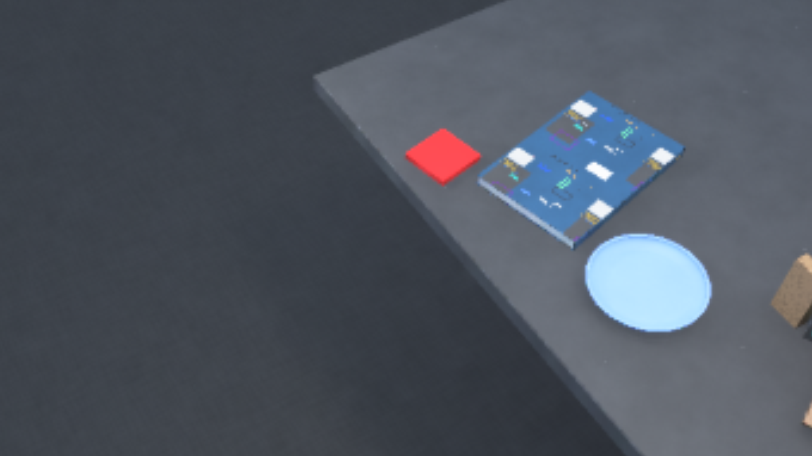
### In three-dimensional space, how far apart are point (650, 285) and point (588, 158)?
20.1cm

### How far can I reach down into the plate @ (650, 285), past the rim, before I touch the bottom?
1.0cm

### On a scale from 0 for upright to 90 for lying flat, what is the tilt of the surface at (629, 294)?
90 deg

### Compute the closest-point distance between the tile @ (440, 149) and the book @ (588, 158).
2.5cm

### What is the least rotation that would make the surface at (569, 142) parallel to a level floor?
0 deg

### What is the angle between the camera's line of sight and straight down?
41 deg

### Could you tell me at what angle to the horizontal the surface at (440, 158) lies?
1 deg

